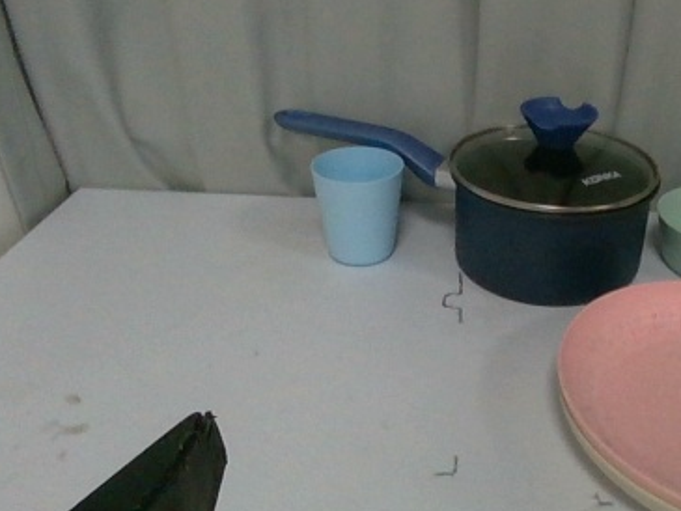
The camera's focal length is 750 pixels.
lens-to-spot at pixel <349, 90> distance: 66.6 cm.
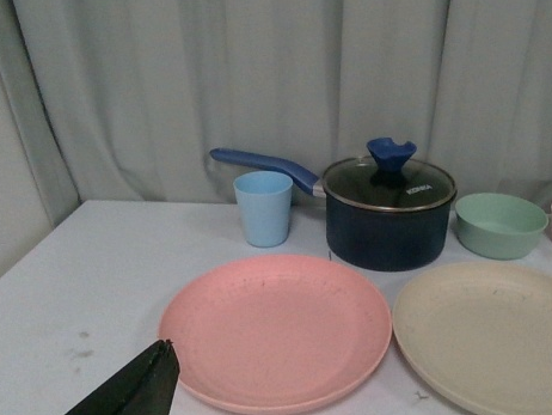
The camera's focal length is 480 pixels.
lens-to-spot at pixel <267, 251> distance: 63.2 cm.
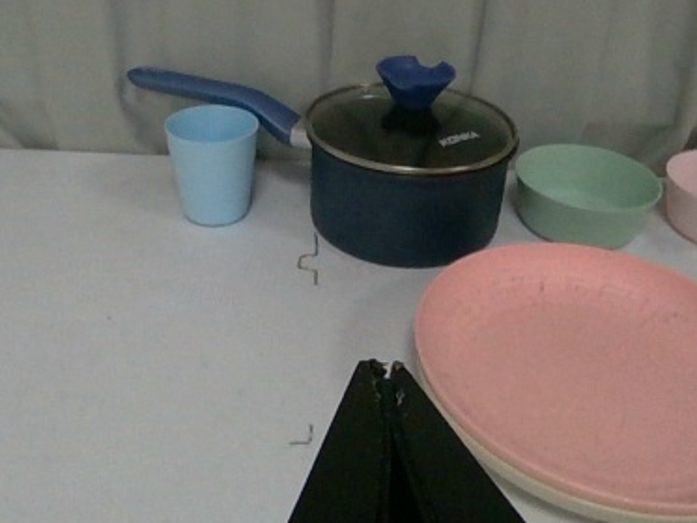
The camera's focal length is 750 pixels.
lens-to-spot at pixel <417, 142> distance: 56.0 cm.
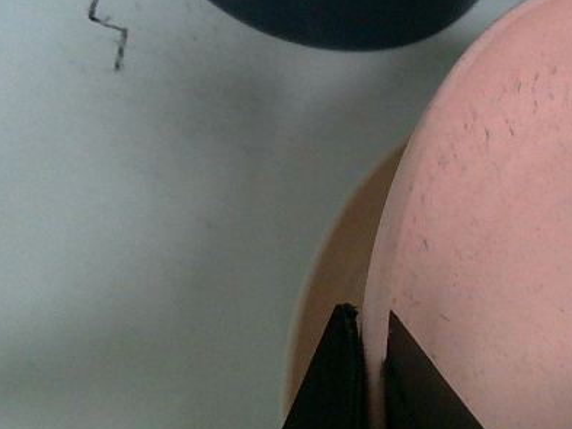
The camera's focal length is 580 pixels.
lens-to-spot at pixel <300, 147> distance: 20.8 cm.
